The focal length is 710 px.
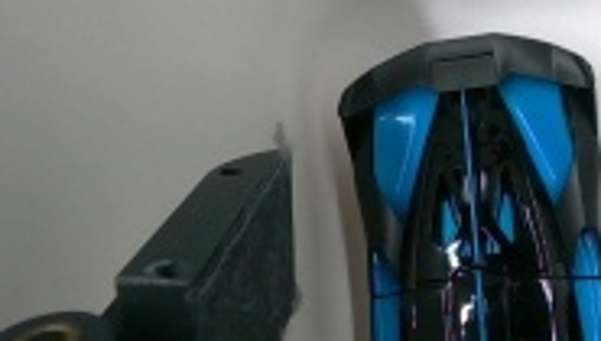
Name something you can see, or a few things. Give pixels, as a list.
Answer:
- bin (66,1)

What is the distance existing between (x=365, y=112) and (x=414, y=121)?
0.016m

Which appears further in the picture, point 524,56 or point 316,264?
point 316,264

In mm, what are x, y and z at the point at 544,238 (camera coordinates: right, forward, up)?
(61, 170, -17)

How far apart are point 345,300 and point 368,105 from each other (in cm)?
6.2

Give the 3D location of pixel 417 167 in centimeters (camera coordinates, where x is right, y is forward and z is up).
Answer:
(3.1, 18.4, 0.1)

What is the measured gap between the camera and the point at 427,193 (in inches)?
7.14

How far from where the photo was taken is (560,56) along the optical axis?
0.579ft

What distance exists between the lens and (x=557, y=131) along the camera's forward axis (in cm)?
17.5

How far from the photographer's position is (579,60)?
0.585 ft

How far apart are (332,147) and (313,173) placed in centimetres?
1.0

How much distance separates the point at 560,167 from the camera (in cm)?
17.3

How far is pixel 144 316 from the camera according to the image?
7.3cm

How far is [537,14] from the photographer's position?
0.217 m

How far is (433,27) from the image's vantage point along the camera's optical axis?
0.227 metres
